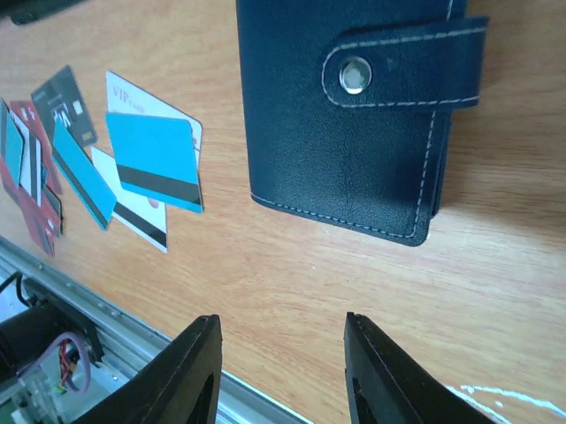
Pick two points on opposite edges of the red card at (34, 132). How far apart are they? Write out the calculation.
Actual span ≈ 8.6 cm
Edge pixels: (19, 100), (62, 190)
Apparent span = √((62 - 19)² + (190 - 100)²) = 100 px
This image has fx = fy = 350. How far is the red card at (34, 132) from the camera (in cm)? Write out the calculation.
Depth = focal length × actual span / apparent span = 350 × 8.6 / 100 = 30.1 cm
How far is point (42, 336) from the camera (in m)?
0.427
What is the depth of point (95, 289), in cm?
36.5
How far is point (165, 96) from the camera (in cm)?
18.5
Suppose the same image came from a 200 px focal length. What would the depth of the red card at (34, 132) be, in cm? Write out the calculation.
Depth = focal length × actual span / apparent span = 200 × 8.6 / 100 = 17.2 cm
